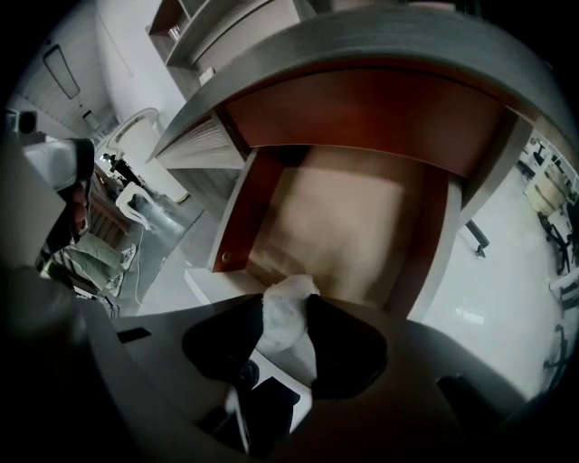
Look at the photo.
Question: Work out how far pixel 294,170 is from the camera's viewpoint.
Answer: 17.6 cm

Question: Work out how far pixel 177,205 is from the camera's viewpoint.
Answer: 99.8 cm

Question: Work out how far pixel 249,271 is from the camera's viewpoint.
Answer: 19.0 cm

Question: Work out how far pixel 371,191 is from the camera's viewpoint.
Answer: 13.3 cm

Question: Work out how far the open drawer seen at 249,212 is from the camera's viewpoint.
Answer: 16.4 cm

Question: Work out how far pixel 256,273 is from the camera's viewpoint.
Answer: 18.5 cm

